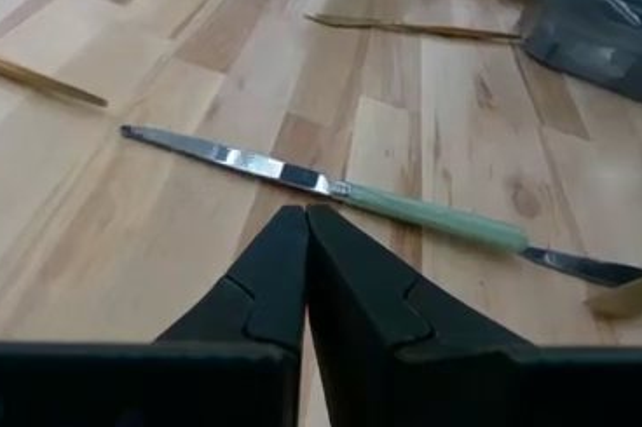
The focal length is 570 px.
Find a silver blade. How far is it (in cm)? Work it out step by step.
Location: (217, 154)
Endpoints: (123, 127), (331, 186)
Apparent size = √((331 − 123)² + (186 − 127)²) = 216 px
Actual size ≈ 11.6 cm
Depth = focal length × actual size / apparent size = 570 × 11.6 / 216 = 30.6 cm
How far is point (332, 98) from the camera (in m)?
0.379
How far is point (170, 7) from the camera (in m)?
0.425
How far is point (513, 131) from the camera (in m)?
0.402
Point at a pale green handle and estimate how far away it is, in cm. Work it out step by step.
Location: (470, 225)
Endpoints: (334, 190), (526, 241)
Apparent size = √((526 − 334)² + (241 − 190)²) = 199 px
Actual size ≈ 10.3 cm
Depth = focal length × actual size / apparent size = 570 × 10.3 / 199 = 29.5 cm
